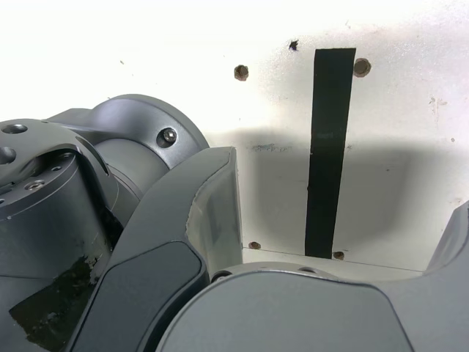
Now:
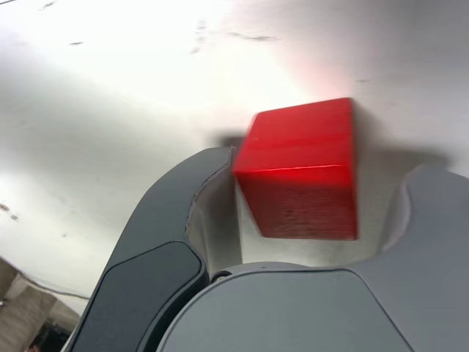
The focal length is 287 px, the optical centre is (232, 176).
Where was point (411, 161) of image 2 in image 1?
out of view
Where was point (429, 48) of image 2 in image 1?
out of view
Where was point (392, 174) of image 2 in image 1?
out of view
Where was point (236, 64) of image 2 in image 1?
out of view
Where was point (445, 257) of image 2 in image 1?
out of view
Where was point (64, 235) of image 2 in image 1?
out of view
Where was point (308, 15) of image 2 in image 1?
out of view
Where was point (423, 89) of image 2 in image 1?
out of view
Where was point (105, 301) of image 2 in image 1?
on the gripper
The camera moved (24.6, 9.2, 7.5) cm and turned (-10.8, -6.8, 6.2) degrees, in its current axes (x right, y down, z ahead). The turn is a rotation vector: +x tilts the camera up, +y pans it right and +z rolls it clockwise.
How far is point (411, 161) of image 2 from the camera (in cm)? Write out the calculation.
Same point in image 1: out of view, so can't triangulate
Estimated depth ≈ 12.3 cm
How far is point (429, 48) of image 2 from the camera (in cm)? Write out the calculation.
Same point in image 1: out of view, so can't triangulate
Estimated depth ≈ 9.3 cm
